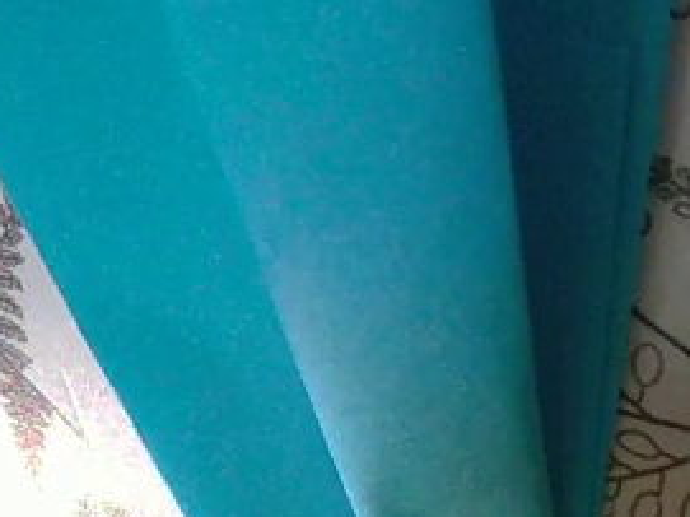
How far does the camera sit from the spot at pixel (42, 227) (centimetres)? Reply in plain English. About 11.0 cm from the camera.
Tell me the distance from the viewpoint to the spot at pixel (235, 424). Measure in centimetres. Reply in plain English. Roughly 9.9 cm from the viewpoint.
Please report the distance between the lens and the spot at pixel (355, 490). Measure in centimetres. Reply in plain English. Somewhere near 8.7 cm.
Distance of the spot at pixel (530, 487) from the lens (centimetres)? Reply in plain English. Around 7.7 cm.
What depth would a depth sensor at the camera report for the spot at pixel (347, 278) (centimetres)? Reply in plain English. Around 8.0 cm.
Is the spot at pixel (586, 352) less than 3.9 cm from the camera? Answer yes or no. no
